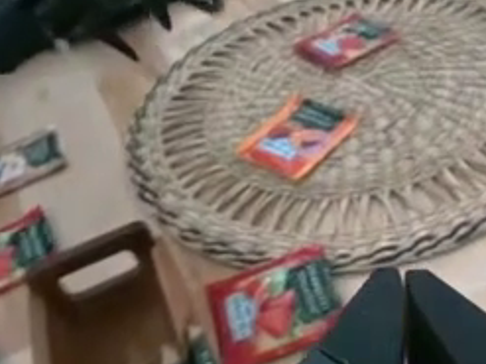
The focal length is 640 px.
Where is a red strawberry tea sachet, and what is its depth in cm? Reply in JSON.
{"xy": [274, 303], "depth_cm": 36.9}
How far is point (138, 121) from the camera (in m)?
0.542
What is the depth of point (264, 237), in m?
0.414
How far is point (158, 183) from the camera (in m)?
0.473
